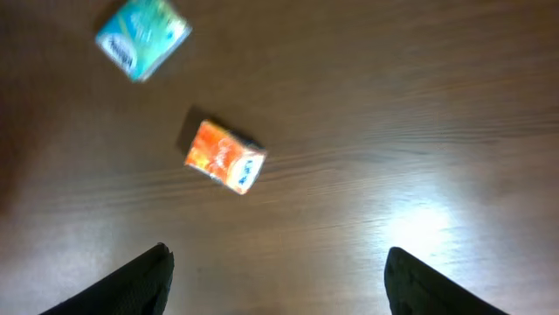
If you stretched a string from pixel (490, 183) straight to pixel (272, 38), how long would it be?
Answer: roughly 29.7 centimeters
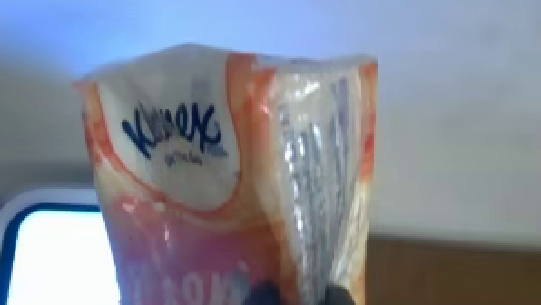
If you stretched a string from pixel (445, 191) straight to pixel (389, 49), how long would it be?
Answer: roughly 13.7 centimeters
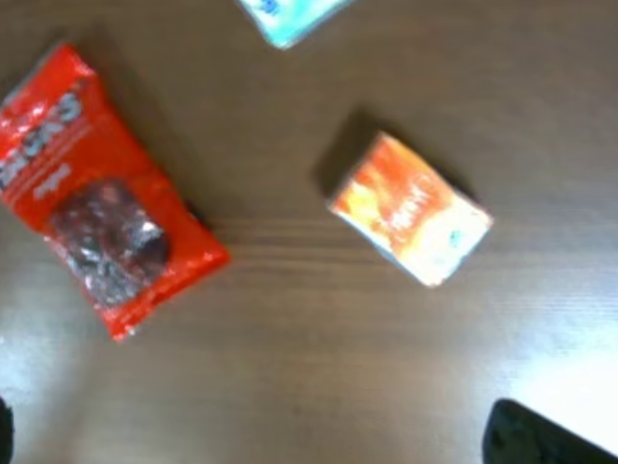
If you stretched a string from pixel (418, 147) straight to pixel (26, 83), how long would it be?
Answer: roughly 24.2 centimeters
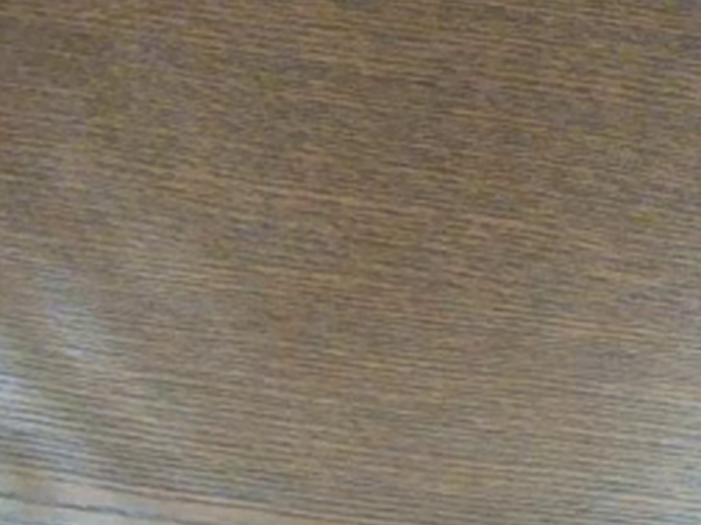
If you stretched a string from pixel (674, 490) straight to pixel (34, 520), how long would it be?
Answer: roughly 16.6 centimeters
